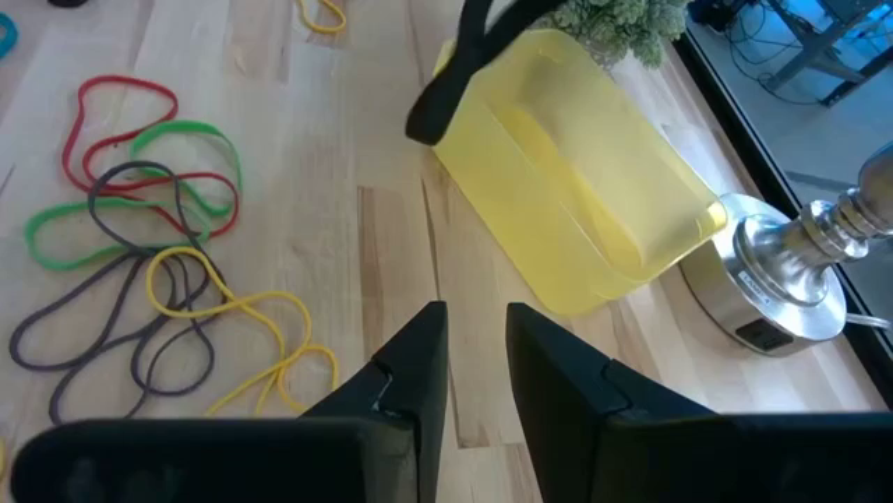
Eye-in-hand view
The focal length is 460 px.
How far to the left or right of where the gripper is pointing is the shallow yellow plastic bin near [596, 207]?
10.5 cm right
If we only count the gripper's forward direction, how far is the shallow yellow plastic bin near [596, 207] from the fingertips?
23.8 cm
